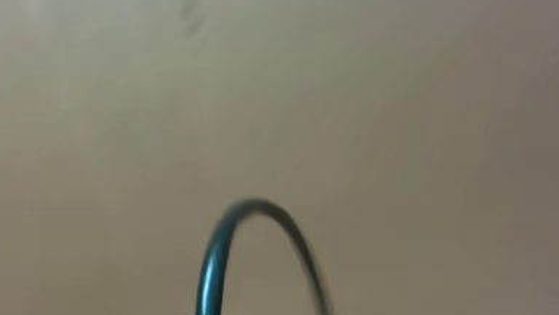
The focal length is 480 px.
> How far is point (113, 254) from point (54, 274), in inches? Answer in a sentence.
The distance separating point (113, 254) and point (54, 274) is roughly 4.0in.
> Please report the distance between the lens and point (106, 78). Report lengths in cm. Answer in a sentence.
The z-distance from the camera to point (106, 78) is 60.6cm.
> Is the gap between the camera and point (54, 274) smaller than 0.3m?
No
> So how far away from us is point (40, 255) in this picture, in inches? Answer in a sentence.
Along the camera's viewing axis, point (40, 255) is 26.3in out.
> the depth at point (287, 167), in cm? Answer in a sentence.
Relative to the camera, point (287, 167) sits at a depth of 63.9cm.
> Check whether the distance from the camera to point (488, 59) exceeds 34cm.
Yes
